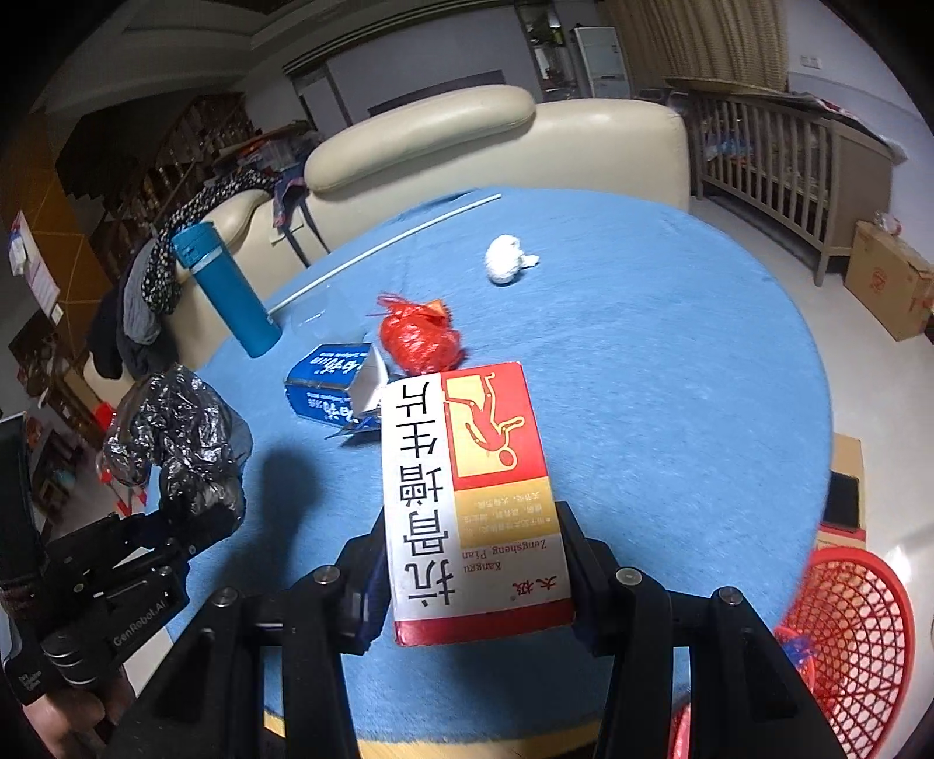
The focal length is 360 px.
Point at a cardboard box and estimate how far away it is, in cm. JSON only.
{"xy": [474, 549], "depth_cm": 8.4}
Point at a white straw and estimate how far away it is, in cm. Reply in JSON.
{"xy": [497, 196], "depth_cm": 62.6}
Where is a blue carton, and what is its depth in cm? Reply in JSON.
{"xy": [338, 383], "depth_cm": 27.7}
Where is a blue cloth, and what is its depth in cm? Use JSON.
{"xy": [676, 378], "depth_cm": 23.6}
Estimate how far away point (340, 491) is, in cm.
25.5
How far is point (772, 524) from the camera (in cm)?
14.8
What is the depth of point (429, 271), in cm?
46.1
